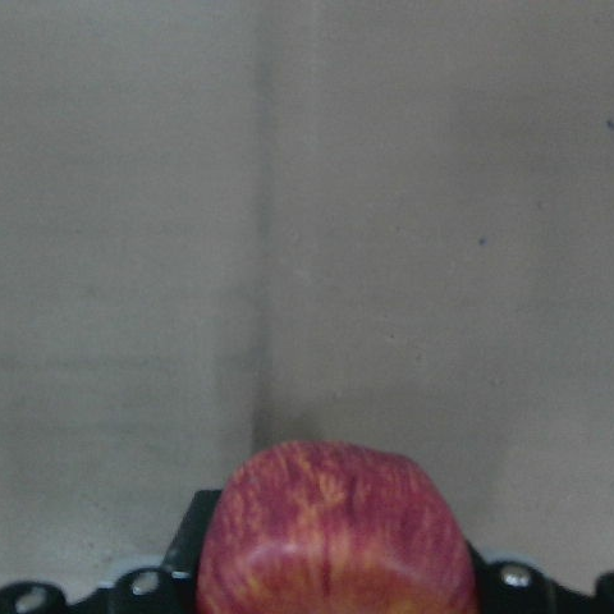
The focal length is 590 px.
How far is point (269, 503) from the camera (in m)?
0.126
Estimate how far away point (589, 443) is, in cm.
17.0
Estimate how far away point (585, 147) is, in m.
0.166
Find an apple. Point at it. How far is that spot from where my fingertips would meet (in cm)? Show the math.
Where the fingertips would meet: pixel (308, 522), depth ≈ 16.0 cm
Apple: pixel (326, 527), depth ≈ 11.9 cm
Forward = object depth - fingertip depth = 11.9 - 16.0 = -4.1 cm
Right of the fingertips ≈ 0.0 cm
Down from the fingertips ≈ -1.4 cm
Total distance = √(forward² + right² + down²) = √((-4.1)² + 0.0² + (-1.4)²) = 4.3 cm
